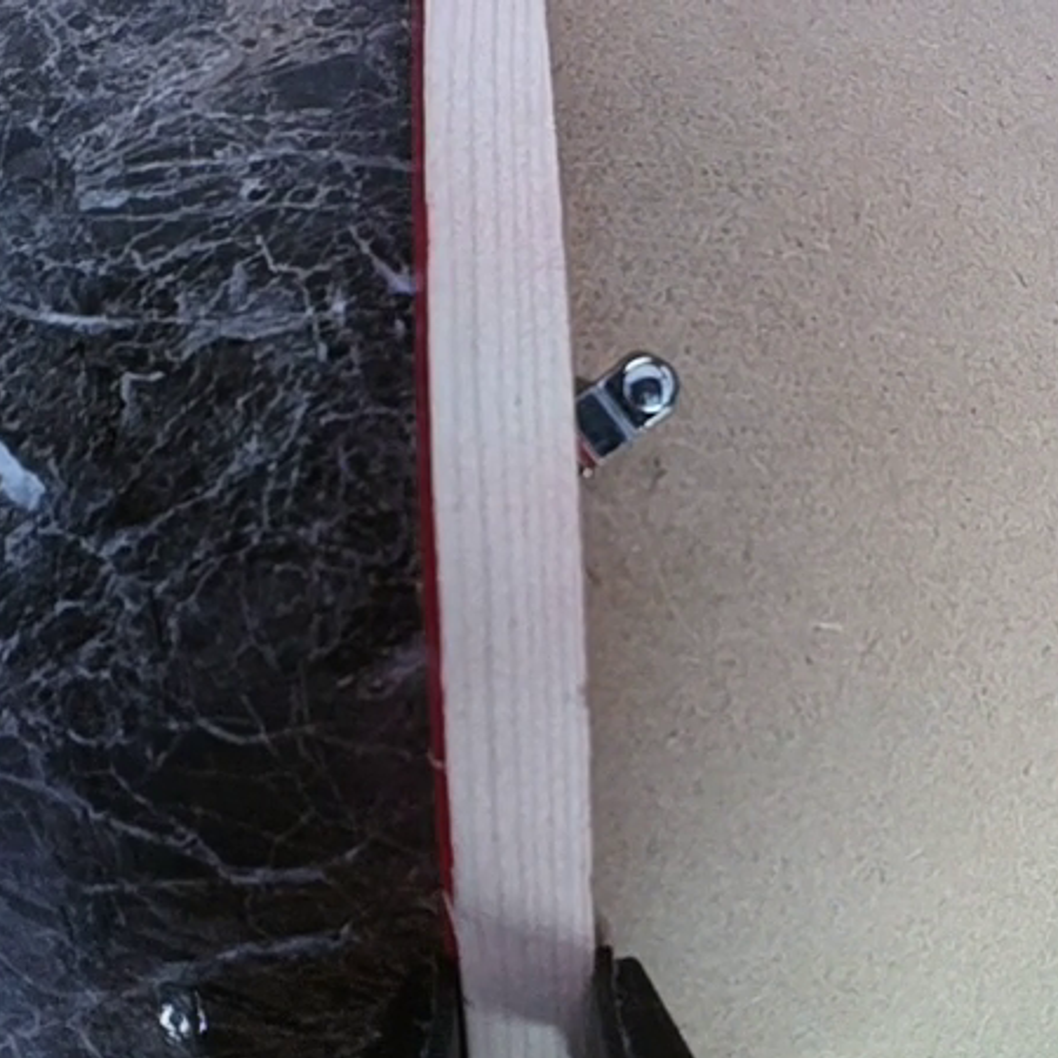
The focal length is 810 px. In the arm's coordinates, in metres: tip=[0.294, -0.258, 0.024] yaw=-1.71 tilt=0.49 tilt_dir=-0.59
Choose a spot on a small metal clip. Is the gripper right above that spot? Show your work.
Small metal clip: at (635, 393)
Going straight down, the gripper lands at: (527, 994)
Error right in the picture ≈ 0.016 m
Error up in the picture ≈ 0.076 m
Picture right, in the arm's axes = (cos(yaw), sin(yaw)) = (cos(-1.71), sin(-1.71)) = (-0.139, -0.990)
Picture up, in the arm's axes = (-sin(yaw), cos(yaw)) = (0.990, -0.139)
Move = error right × picture right + error up × picture up = 0.016 × (-0.139, -0.990) + 0.076 × (0.990, -0.139) = (0.073, -0.026) m
Target = tip + move = (0.294, -0.258) + (0.073, -0.026) = (0.367, -0.284) m
Distance to move = √(0.073² + (-0.026)²) = 0.077 m
Lined up (within 0.02 m)? 0.077 ≥ 0.02, so no
